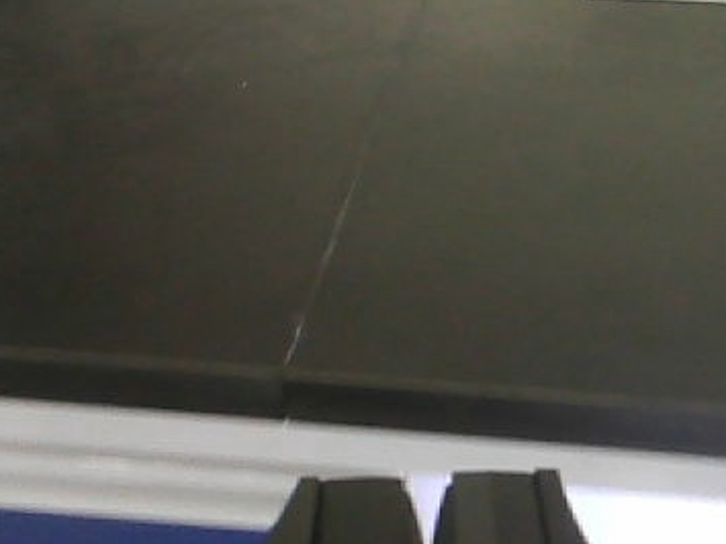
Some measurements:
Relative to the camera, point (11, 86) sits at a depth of 66.2 centimeters.
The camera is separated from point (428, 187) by 53.8 centimeters.
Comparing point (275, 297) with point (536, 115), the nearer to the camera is point (275, 297).
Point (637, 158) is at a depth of 56.8 centimeters.
